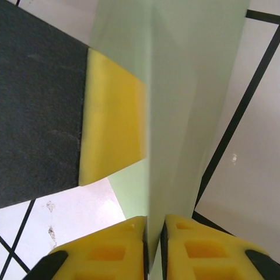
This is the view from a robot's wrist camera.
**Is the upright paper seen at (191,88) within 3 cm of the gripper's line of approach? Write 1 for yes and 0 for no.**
0

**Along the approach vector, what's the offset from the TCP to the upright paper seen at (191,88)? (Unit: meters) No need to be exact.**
Roughly 0.05 m.

